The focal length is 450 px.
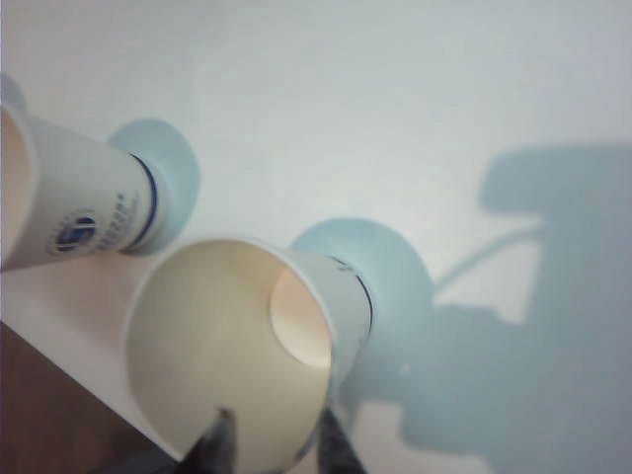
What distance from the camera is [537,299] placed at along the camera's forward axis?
18.1 centimetres

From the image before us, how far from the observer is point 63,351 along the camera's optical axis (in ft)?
0.90

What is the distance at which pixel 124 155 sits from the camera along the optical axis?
0.743 ft

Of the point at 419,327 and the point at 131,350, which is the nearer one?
the point at 131,350

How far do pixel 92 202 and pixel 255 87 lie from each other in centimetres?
9.7

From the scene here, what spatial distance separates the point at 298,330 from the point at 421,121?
0.11 meters

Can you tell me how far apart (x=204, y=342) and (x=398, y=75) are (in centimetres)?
14.2

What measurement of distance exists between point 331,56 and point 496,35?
0.07m

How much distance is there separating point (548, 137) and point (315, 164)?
101 mm

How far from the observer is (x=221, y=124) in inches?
9.33

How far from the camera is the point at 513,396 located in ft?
0.60

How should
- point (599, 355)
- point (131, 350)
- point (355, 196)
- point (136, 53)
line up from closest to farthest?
point (131, 350), point (599, 355), point (355, 196), point (136, 53)

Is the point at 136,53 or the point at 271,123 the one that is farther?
the point at 136,53

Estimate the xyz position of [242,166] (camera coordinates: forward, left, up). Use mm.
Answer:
(232, 41, 36)

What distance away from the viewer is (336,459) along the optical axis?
80 mm

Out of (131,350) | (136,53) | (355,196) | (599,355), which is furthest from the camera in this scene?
(136,53)

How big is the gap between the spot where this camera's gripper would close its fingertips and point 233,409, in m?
0.07

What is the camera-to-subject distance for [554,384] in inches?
7.00

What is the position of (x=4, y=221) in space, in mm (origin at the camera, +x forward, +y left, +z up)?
(190, 134, 6)

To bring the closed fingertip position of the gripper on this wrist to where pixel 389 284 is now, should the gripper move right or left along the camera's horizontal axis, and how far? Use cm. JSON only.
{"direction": "right", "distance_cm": 4.0}

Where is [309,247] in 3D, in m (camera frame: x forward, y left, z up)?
(0.217, 0.006, -0.006)

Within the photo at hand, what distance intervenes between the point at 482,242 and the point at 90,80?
0.24 m

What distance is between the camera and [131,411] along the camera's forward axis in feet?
0.83

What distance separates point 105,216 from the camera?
200 mm

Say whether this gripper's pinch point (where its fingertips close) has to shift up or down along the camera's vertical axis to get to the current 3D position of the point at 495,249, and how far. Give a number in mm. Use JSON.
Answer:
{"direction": "up", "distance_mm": 32}

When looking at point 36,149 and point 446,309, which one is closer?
point 36,149

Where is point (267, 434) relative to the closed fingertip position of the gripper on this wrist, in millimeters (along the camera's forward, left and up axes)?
(57, 9, -30)
